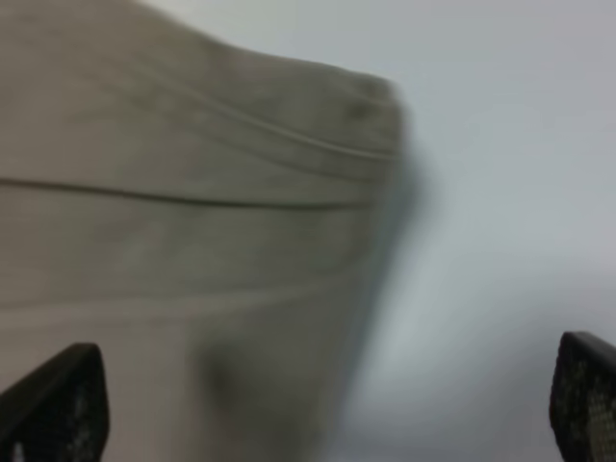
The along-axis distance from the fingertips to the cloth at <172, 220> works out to 12.2 cm.
